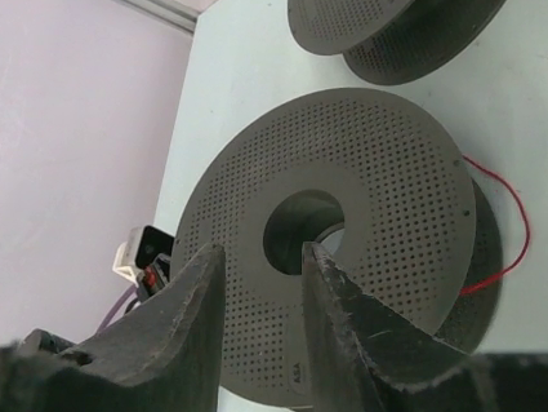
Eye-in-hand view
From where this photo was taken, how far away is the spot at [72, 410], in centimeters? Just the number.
4.3
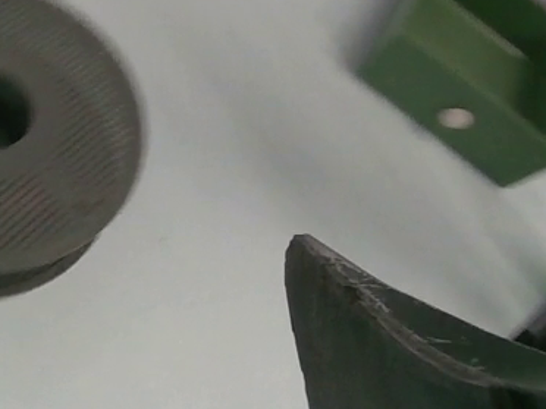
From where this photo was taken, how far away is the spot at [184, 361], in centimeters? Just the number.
41.8
